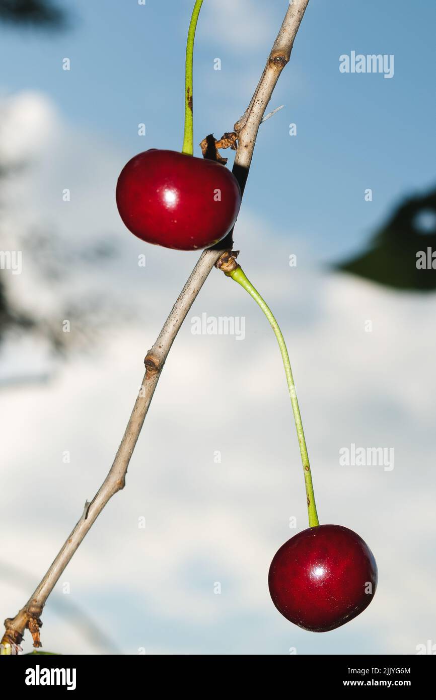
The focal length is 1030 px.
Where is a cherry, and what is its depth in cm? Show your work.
Position in the image: (177, 199)
Endpoints: (118, 188), (236, 211)
Size in the image = √((236 - 118)² + (211 - 188)²) = 120 px
True size ≈ 1.8 cm
Distance from the camera = focal length × true size / size in the image = 1030 × 1.8 / 120 = 15.4 cm
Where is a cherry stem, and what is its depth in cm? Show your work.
Position in the image: (292, 389)
Endpoints: (239, 265), (317, 523)
Size in the image = √((317 - 239)² + (523 - 265)²) = 270 px
True size ≈ 4.4 cm
Distance from the camera = focal length × true size / size in the image = 1030 × 4.4 / 270 = 16.8 cm
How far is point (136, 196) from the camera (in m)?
0.158
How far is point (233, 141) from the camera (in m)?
0.164
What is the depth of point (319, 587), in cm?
17.5
